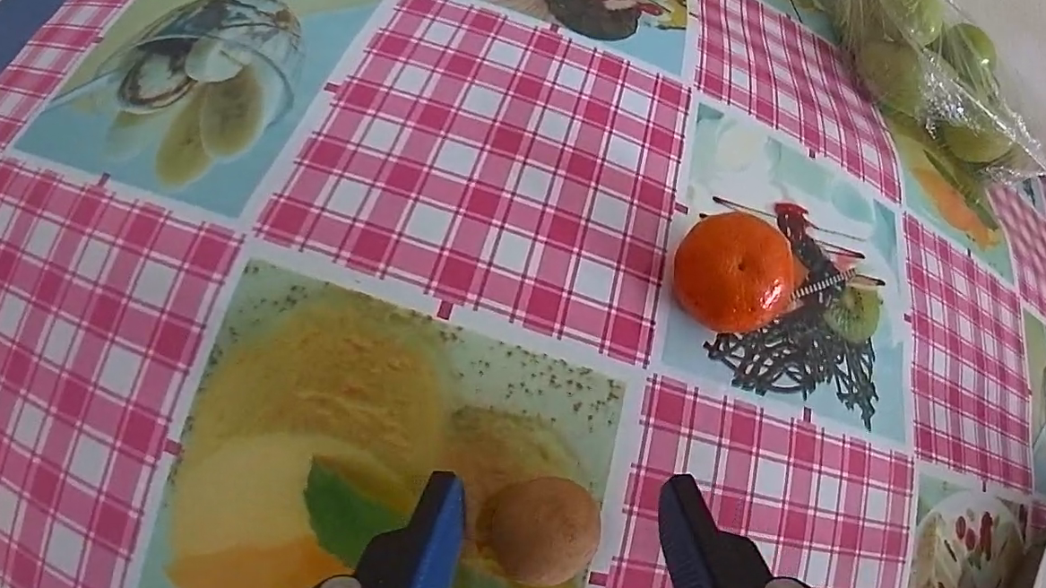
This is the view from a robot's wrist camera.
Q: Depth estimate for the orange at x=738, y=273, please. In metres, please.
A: 0.15 metres
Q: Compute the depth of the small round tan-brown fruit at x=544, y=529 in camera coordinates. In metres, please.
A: 0.12 metres
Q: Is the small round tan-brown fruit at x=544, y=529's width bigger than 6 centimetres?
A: no
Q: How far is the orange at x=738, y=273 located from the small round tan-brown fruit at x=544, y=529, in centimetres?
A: 9 centimetres
